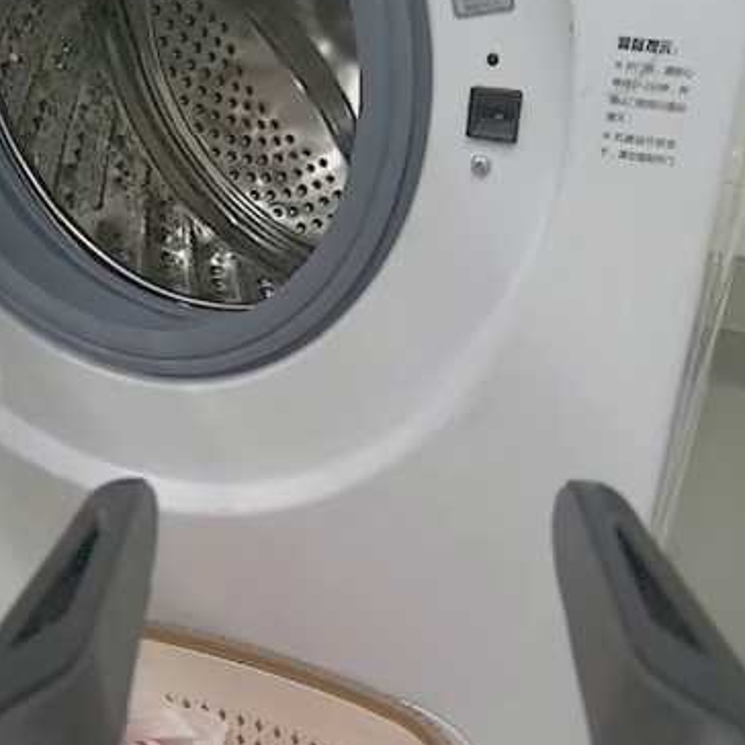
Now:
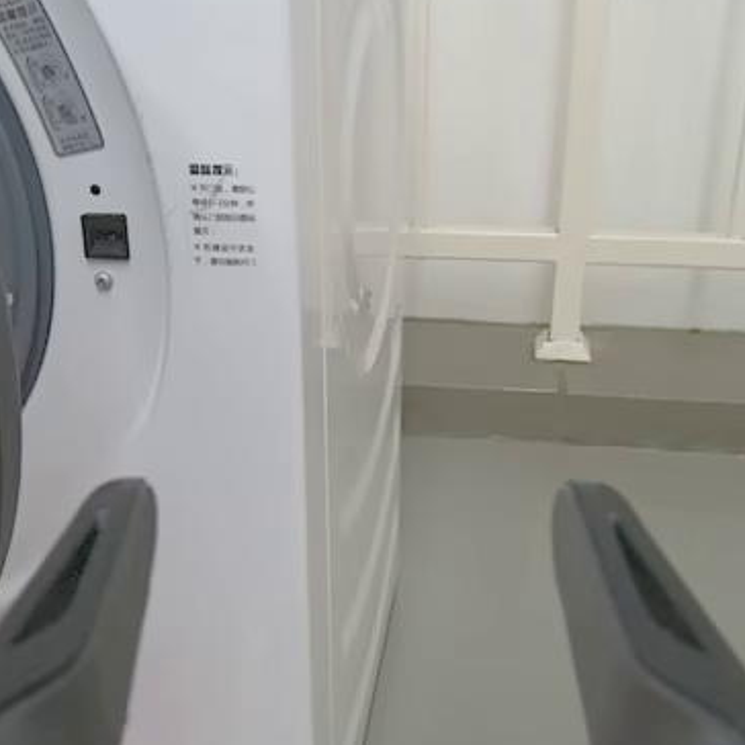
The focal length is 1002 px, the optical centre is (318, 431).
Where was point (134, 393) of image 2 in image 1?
[488, 297]
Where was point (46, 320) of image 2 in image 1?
[405, 203]
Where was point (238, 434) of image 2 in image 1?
[605, 357]
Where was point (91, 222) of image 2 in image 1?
[480, 96]
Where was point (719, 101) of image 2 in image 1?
out of view
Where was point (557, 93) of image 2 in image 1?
out of view
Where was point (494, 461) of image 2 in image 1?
out of view
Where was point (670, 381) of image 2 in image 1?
out of view
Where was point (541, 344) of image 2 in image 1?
out of view
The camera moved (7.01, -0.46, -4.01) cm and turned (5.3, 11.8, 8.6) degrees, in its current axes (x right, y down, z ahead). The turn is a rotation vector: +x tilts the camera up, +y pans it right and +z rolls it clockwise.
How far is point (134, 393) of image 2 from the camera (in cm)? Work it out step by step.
In image 1: (488, 297)
Lens distortion: small
Corrected for the turn = (488, 297) rotated by (-5.3, -11.8, -8.6) degrees = (266, 383)
Disparity in x = 266 - 134 = 132 px
Pixels from centre = 266 - 318 = -52 px
Depth = (focal length · move right - pixels from centre · move ahead) / disparity = (1002 · 7.01 - (-52) · (-4.01)) / 132 = (7024.02 - 208.52) / 132 = 6815.5 / 132 = 51.6 cm
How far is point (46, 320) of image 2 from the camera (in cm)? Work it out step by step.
In image 1: (405, 203)
Lens distortion: small
Corrected for the turn = (405, 203) rotated by (-5.3, -11.8, -8.6) degrees = (171, 303)
Disparity in x = 171 - 46 = 125 px
Pixels from centre = 171 - 318 = -147 px
Depth = (focal length · move right - pixels from centre · move ahead) / disparity = (1002 · 7.01 - (-147) · (-4.01)) / 125 = (7024.02 - 589.47) / 125 = 6434.55 / 125 = 51.5 cm
